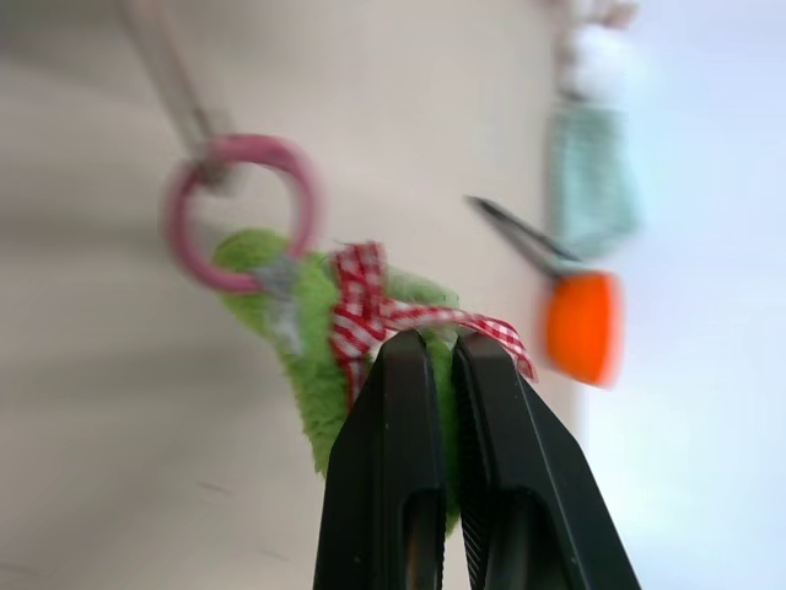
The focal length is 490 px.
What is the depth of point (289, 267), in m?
0.098
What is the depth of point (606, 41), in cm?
47.9
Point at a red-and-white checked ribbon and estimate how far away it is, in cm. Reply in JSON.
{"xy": [364, 314], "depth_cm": 9.6}
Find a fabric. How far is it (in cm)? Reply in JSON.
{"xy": [593, 214], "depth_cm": 50.5}
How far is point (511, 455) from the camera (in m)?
0.062
